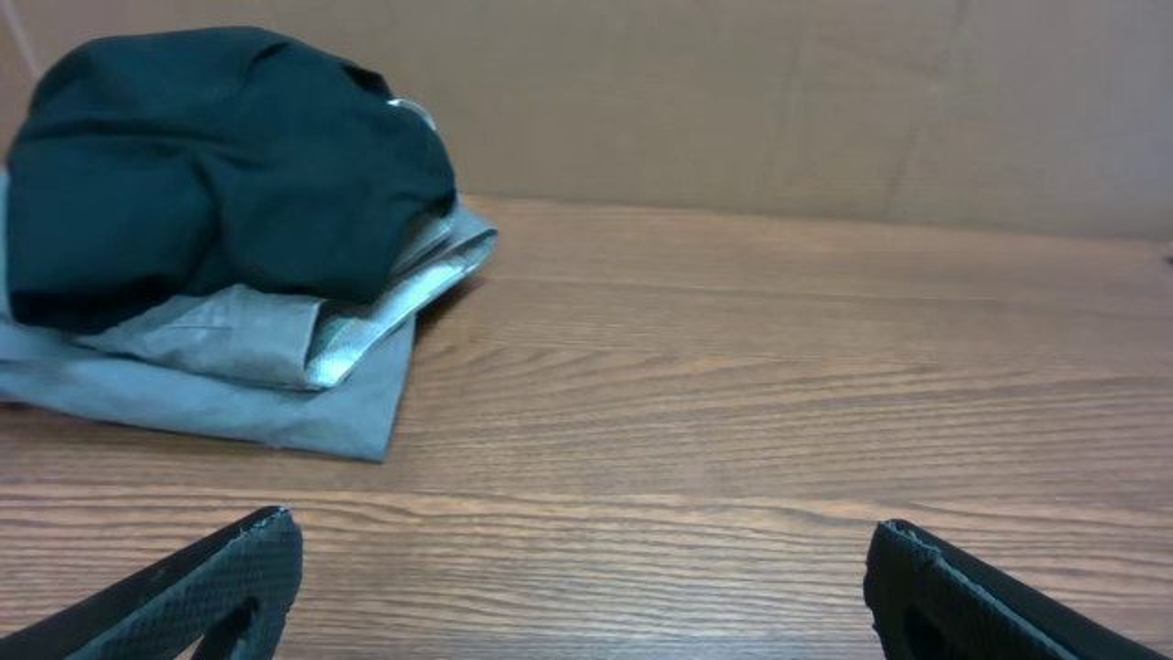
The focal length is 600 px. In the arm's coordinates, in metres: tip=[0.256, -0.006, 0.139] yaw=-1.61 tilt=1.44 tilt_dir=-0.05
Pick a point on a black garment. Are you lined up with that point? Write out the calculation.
Black garment: at (222, 165)
Going straight down, the gripper lands: below the image
Offset right in the image ~ -0.184 m
Offset up in the image ~ 0.237 m
Image right, in the arm's axes = (cos(yaw), sin(yaw)) = (cos(-1.61), sin(-1.61)) = (-0.039, -0.999)
Image up, in the arm's axes = (-sin(yaw), cos(yaw)) = (0.999, -0.039)
Move = offset right * image right + offset up * image up = -0.184 * (-0.039, -0.999) + 0.237 * (0.999, -0.039) = (0.244, 0.175) m
Goal = tip + move = (0.256, -0.006) + (0.244, 0.175) = (0.500, 0.169) m
Distance to move = sqrt(0.244**2 + 0.175**2) = 0.300 m
Lined up (within 0.02 m)? 0.300 >= 0.02, so no
